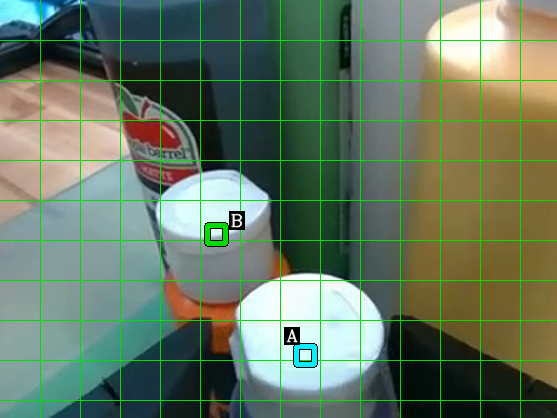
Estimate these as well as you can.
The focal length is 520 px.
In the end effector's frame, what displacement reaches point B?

Roughly 0.021 m to the left, 0.020 m up and 0.011 m forward.

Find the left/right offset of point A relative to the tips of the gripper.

Should be 0.004 m to the left.

